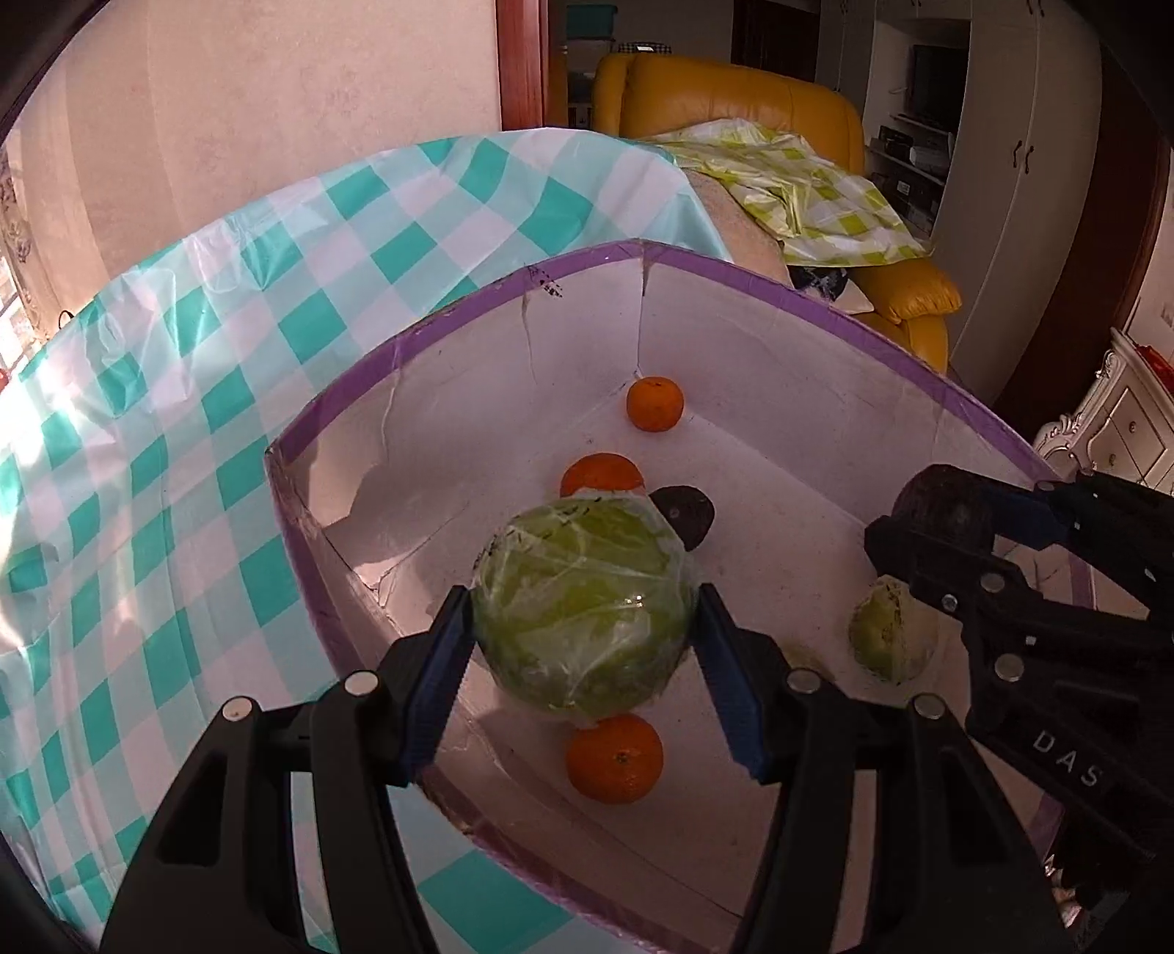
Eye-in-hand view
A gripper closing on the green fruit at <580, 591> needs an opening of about 2.0 inches.
